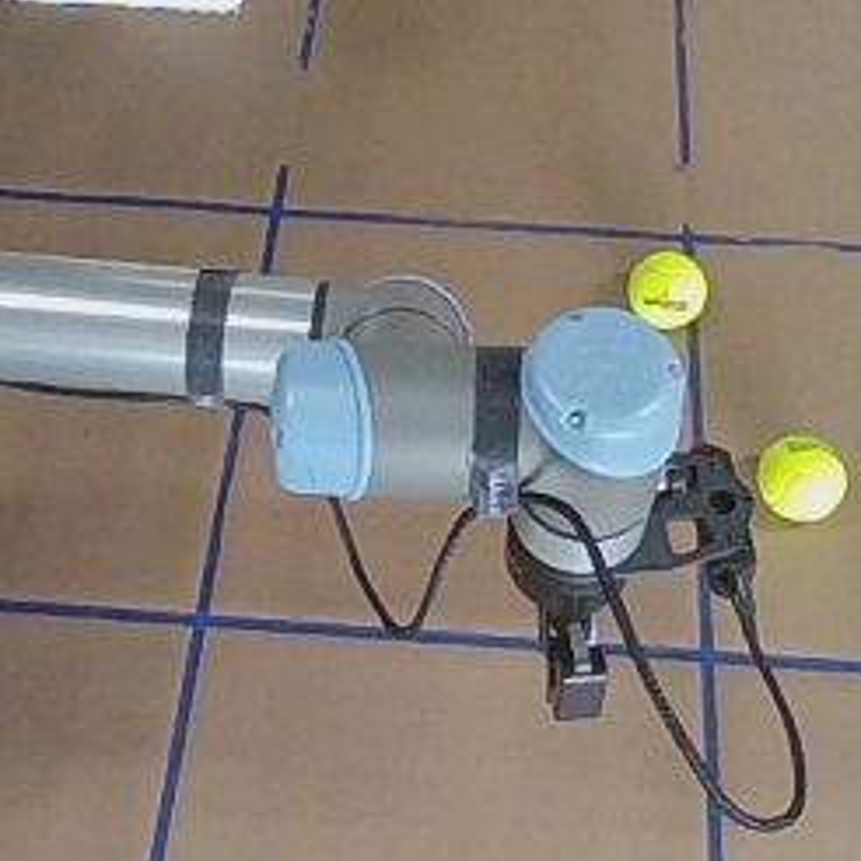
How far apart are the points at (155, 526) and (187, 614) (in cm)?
8.1
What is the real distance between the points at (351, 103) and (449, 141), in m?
0.114
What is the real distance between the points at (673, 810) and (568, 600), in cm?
32.2
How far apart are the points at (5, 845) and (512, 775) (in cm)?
36.9
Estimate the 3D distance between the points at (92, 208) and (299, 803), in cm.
59.6
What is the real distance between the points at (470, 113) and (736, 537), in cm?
70.0
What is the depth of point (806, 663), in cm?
100.3
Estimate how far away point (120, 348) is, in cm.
72.4
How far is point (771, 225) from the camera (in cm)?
124.5
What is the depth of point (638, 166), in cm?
128.8
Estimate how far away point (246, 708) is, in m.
0.984
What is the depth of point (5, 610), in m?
1.029
